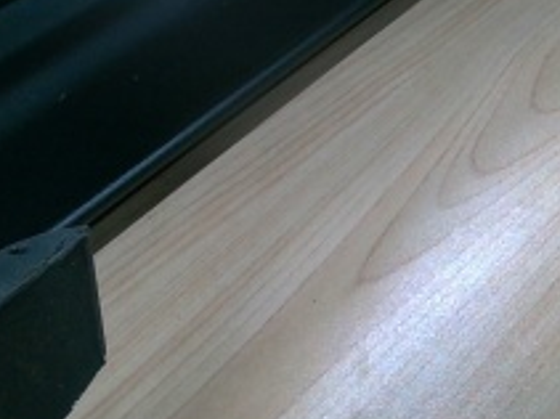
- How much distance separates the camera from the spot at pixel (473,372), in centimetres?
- Somewhere near 13.8 centimetres.
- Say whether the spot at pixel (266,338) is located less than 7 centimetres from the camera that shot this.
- no
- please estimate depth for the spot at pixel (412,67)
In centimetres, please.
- I'd estimate 21.0 centimetres.
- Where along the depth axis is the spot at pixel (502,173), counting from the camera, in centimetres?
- I'd estimate 17.3 centimetres.
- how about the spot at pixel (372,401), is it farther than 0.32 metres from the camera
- no
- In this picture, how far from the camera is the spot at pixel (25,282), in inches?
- Maybe 3.1 inches.
